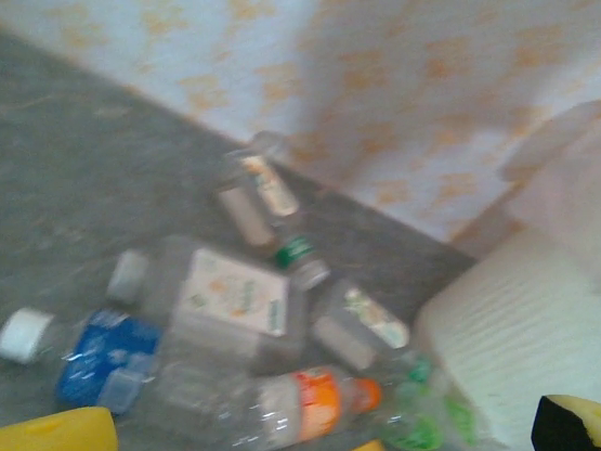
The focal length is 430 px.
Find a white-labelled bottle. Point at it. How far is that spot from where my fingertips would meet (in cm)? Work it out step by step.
Where the fingertips would meet: at (322, 419), depth ≈ 9.4 cm
White-labelled bottle: at (227, 304), depth ≈ 35.2 cm
Forward = object depth - fingertip depth = 35.2 - 9.4 = 25.8 cm
Right of the fingertips ≈ -7.5 cm
Down from the fingertips ≈ 0.1 cm
Distance = √(forward² + right² + down²) = √(25.8² + (-7.5)² + 0.1²) = 26.9 cm
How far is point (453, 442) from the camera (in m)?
0.398
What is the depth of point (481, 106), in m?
0.513
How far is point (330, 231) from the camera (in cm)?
55.7
